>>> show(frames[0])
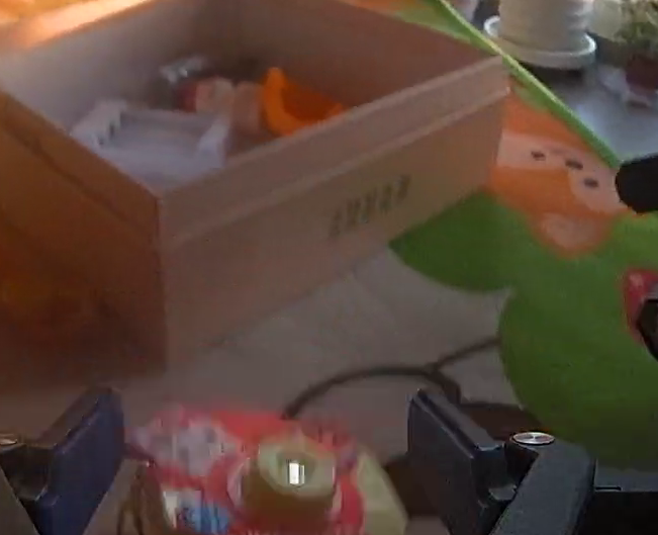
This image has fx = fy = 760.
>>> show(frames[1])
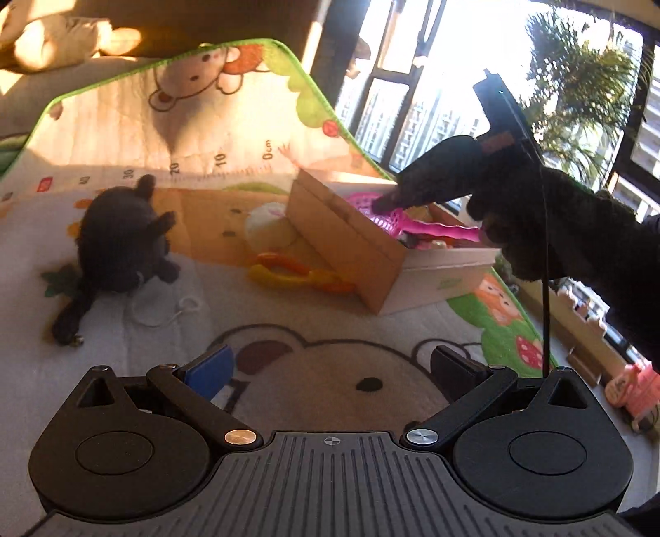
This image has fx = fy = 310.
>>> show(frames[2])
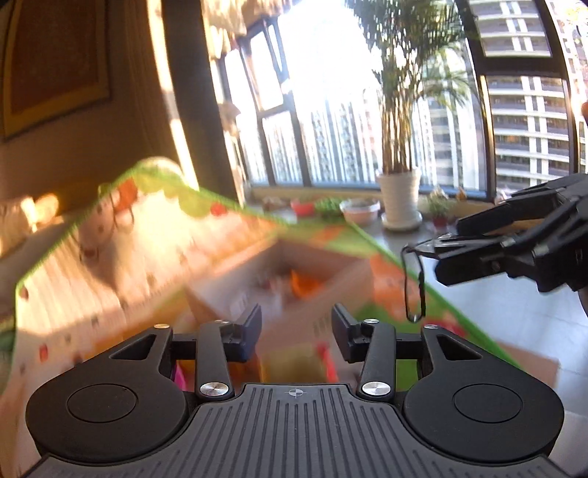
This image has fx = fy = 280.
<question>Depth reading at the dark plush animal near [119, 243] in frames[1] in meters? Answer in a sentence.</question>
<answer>The dark plush animal near [119, 243] in frames[1] has a depth from the camera of 0.168 m.</answer>
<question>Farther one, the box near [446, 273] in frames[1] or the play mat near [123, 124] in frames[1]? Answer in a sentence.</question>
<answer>Of the box near [446, 273] in frames[1] and the play mat near [123, 124] in frames[1], the one farther from the camera is the play mat.</answer>
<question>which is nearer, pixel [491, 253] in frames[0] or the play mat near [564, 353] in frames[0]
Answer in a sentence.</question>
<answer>Of pixel [491, 253] in frames[0] and the play mat near [564, 353] in frames[0], the camera is closer to the play mat near [564, 353] in frames[0].</answer>
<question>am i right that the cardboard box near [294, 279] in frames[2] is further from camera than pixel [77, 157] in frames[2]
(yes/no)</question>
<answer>No</answer>
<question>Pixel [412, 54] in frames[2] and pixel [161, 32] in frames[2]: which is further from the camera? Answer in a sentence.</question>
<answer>From the camera's viewpoint, the farther of pixel [412, 54] in frames[2] and pixel [161, 32] in frames[2] is pixel [412, 54] in frames[2].</answer>
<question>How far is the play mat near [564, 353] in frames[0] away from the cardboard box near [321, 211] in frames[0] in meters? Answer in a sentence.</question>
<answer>The estimated distance from the cardboard box near [321, 211] in frames[0] to the play mat near [564, 353] in frames[0] is 0.106 m.</answer>
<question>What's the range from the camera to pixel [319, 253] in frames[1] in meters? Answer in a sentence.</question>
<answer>The range from the camera to pixel [319, 253] in frames[1] is 0.331 m.</answer>
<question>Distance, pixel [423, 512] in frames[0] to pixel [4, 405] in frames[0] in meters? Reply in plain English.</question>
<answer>Straight-line distance, pixel [423, 512] in frames[0] to pixel [4, 405] in frames[0]: 0.140 m.</answer>
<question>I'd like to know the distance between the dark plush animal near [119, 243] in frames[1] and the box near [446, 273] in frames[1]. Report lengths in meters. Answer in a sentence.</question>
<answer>The box near [446, 273] in frames[1] lies at a distance from the dark plush animal near [119, 243] in frames[1] of about 0.285 m.</answer>
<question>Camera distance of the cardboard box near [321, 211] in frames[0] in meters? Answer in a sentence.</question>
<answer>Relative to the camera, the cardboard box near [321, 211] in frames[0] sits at a depth of 0.276 m.</answer>
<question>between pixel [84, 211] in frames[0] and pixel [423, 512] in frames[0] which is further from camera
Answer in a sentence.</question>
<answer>Between pixel [84, 211] in frames[0] and pixel [423, 512] in frames[0], the object deeper in the scene is pixel [84, 211] in frames[0].</answer>
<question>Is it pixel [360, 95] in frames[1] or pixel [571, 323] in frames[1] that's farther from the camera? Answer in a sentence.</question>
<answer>Ranking pixel [360, 95] in frames[1] and pixel [571, 323] in frames[1] by depth, the farther comes out as pixel [360, 95] in frames[1].</answer>
